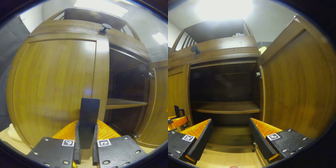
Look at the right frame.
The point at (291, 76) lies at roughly 129 millimetres from the camera.
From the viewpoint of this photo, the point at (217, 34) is 567 millimetres away.
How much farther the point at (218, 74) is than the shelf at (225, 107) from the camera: 232 millimetres.
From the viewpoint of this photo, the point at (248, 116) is 626 millimetres away.
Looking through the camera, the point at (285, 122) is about 134 millimetres away.
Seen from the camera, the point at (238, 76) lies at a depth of 622 millimetres.
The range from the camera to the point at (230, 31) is 557 millimetres.
